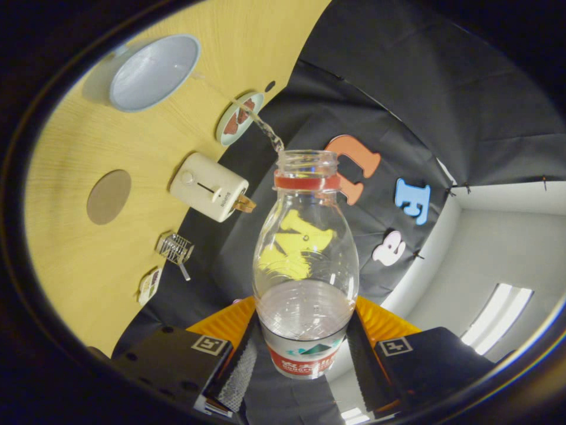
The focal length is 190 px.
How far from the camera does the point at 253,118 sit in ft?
1.898

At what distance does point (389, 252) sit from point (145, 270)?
1282 millimetres

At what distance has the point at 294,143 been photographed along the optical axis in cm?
77.1

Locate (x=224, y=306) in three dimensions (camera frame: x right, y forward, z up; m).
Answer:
(-0.315, 0.849, -0.542)

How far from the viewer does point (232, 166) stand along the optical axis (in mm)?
734

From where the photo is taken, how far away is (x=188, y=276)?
491mm

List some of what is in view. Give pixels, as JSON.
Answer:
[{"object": "desk", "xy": [99, 136]}, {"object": "cup", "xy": [153, 72]}]

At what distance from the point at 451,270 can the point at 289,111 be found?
2.037 m

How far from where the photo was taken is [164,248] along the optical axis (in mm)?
492

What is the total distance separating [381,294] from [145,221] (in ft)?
4.785

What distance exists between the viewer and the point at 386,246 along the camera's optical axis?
41.63 inches

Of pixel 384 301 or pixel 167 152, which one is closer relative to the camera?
pixel 167 152

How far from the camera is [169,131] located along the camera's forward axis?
263 millimetres

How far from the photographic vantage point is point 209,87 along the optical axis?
0.254 metres

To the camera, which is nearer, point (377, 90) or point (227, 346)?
point (227, 346)

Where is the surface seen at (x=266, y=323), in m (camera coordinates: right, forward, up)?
(-0.012, 0.095, -0.073)

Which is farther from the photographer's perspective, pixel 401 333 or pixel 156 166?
pixel 156 166
